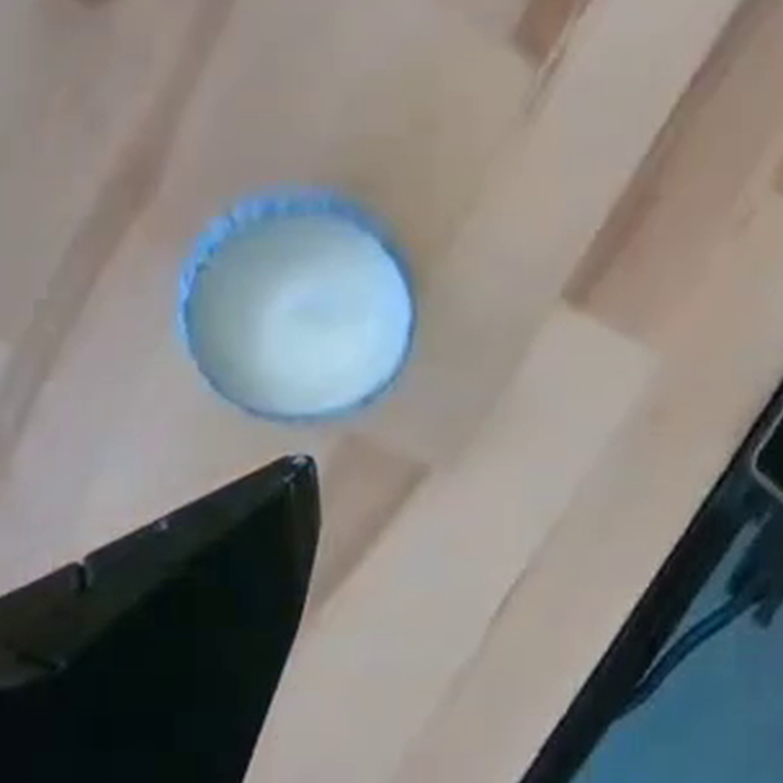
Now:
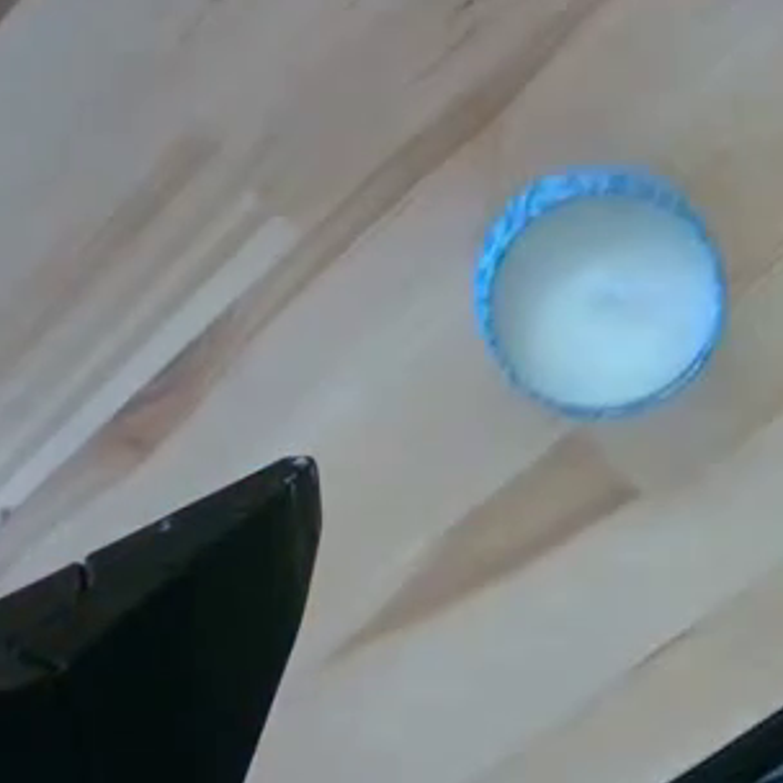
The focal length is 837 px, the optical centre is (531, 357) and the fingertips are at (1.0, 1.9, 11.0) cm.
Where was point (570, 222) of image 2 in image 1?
[239, 257]
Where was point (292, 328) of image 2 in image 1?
[41, 438]
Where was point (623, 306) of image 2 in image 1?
[324, 312]
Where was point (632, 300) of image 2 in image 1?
[329, 304]
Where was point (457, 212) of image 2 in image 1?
[151, 280]
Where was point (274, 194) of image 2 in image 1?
out of view
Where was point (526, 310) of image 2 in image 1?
[234, 347]
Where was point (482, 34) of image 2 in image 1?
[111, 110]
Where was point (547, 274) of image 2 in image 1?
[239, 310]
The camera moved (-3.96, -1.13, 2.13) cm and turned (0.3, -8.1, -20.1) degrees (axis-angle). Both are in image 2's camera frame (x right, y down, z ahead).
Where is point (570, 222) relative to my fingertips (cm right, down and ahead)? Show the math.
Same point in image 1: (239, 257)
Lens distortion: small
Corrected for the turn = (239, 257) rotated by (-0.3, 8.1, 20.1) degrees = (413, 194)
Parallax in x = 413 - 570 = -157 px
Pixels from centre = 413 - 531 = -118 px
Depth = (focal length * move right - pixels from centre * move ahead) / parallax = (837 * (-3.96) - (-118) * 2.13) / (-157) = (-3314.52 - (-251.34)) / (-157) = -3063.18 / (-157) = 19.5 cm
Right of the camera = (x - centre x) * depth / focal length = (570 - 531) * 19.5 / 837 = 0.9 cm
Down from the camera = (y - centre y) * depth / focal length = (222 - 357) * 19.5 / 837 = -3.1 cm
From the fingertips = (right, down, depth) - fingertips = (0.9, -3.1, 19.5) - (1.0, 1.9, 11.0) = (-0.1, -5.0, 8.5) cm
If I closed now, would that point be between the fingertips? no
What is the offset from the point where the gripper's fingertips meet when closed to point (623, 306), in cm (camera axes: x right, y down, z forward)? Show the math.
Same point in image 1: (324, 312)
Lens distortion: small
Corrected for the turn = (324, 312) rotated by (-0.3, 8.1, 20.1) degrees = (470, 271)
Parallax in x = 470 - 623 = -153 px
Pixels from centre = 470 - 531 = -61 px
Depth = (focal length * move right - pixels from centre * move ahead) / parallax = (837 * (-3.96) - (-61) * 2.13) / (-153) = (-3314.52 - (-129.93)) / (-153) = -3184.59 / (-153) = 20.8 cm
Right of the camera = (x - centre x) * depth / focal length = (623 - 531) * 20.8 / 837 = 2.3 cm
Down from the camera = (y - centre y) * depth / focal length = (306 - 357) * 20.8 / 837 = -1.3 cm
From the fingertips = (right, down, depth) - fingertips = (2.3, -1.3, 20.8) - (1.0, 1.9, 11.0) = (1.3, -3.2, 9.8) cm
If I closed now, would that point be between the fingertips? no
